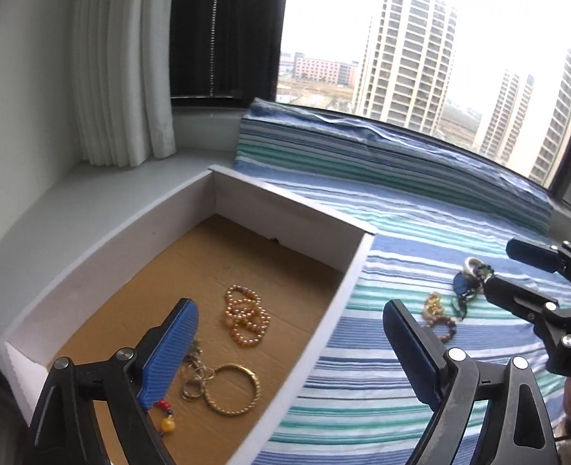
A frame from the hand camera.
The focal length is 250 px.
Which of point column 184, row 408 and point column 391, row 200 is the camera farther from?
=> I'd go with point column 391, row 200.
Point column 262, row 382 is how far from point column 92, row 223?
=> 49.4 centimetres or so.
From the camera, how far is point column 262, row 382?
=> 26.8 centimetres.
Between point column 277, row 139 and point column 391, row 200, how far is it?
=> About 34.3 centimetres.
Compare the depth of point column 92, row 223 and point column 435, row 150; which is closer to the camera?
=> I'd say point column 92, row 223.
